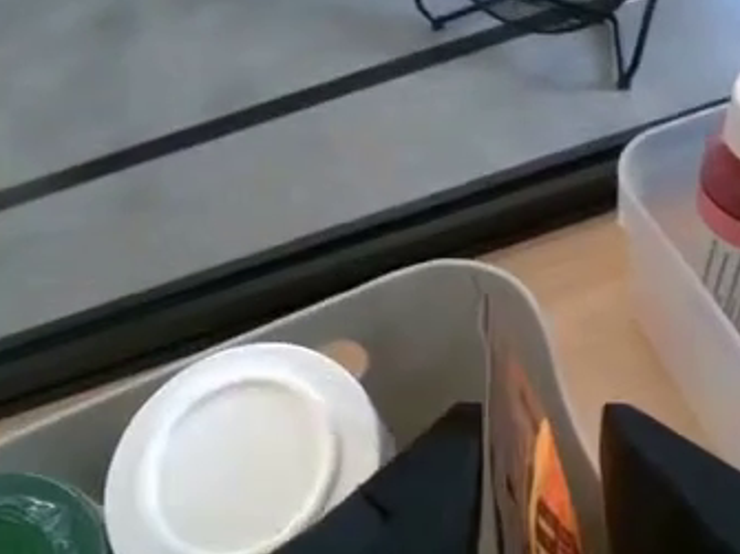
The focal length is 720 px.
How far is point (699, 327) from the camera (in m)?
0.186
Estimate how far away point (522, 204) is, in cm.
26.1
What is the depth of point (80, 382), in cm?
24.9
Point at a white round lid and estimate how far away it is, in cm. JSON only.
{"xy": [248, 455], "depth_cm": 11.1}
